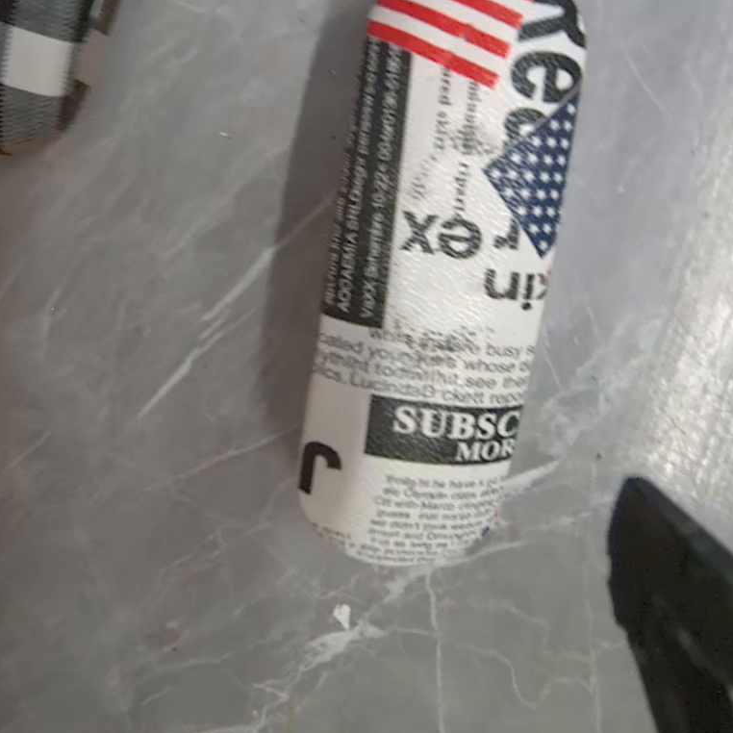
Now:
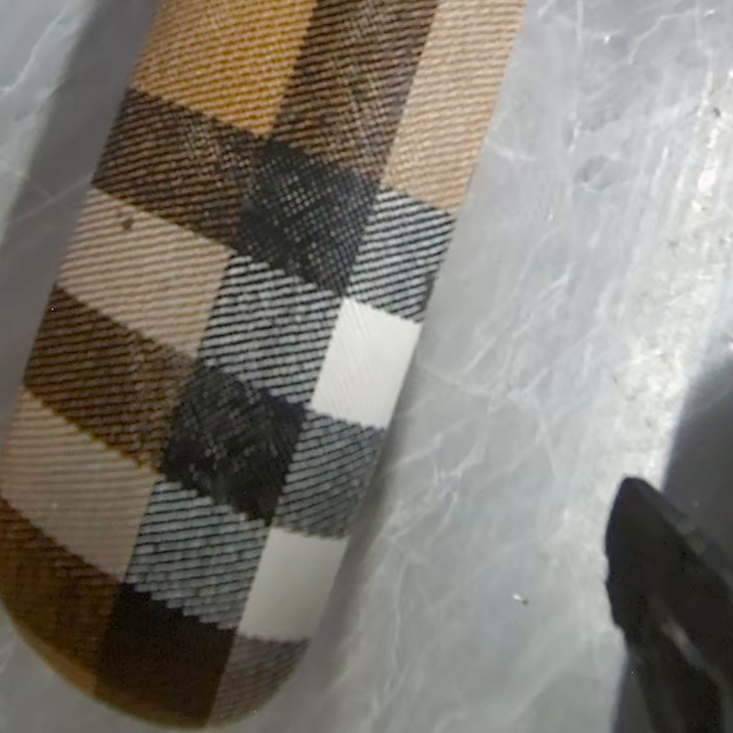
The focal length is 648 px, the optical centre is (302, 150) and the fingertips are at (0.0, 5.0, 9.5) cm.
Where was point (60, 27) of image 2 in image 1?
out of view
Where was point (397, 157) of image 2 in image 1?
out of view
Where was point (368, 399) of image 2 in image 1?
out of view
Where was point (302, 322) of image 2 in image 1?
out of view
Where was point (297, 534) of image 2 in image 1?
[28, 31]
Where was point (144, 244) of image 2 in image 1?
out of view
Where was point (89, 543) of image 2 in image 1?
out of view
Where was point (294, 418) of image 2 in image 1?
out of view
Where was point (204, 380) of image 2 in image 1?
out of view
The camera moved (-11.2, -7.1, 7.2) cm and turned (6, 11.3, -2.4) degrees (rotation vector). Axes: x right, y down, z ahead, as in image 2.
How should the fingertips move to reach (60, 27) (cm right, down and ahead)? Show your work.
Same point in image 1: out of view, so can't triangulate
Estimated depth: about 13.8 cm
Right of the camera = (x - centre x) * depth / focal length = (60 - 302) * 13.8 / 648 = -5.2 cm
Down from the camera = (y - centre y) * depth / focal length = (27 - 150) * 13.8 / 648 = -2.6 cm
Offset = (right, down, depth) - fingertips = (-5.2, -2.6, 13.8) - (0.0, 5.0, 9.5) = (-5.2, -7.6, 4.3) cm
Would closing now pinch that exact spot? no
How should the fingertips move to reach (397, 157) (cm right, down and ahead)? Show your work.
Same point in image 1: out of view, so can't triangulate
Estimated depth: about 10.0 cm
Right of the camera = (x - centre x) * depth / focal length = (397 - 302) * 10.0 / 648 = 1.5 cm
Down from the camera = (y - centre y) * depth / focal length = (157 - 150) * 10.0 / 648 = 0.1 cm
Offset = (right, down, depth) - fingertips = (1.5, 0.1, 10.0) - (0.0, 5.0, 9.5) = (1.5, -4.9, 0.5) cm
Would closing now pinch that exact spot? no
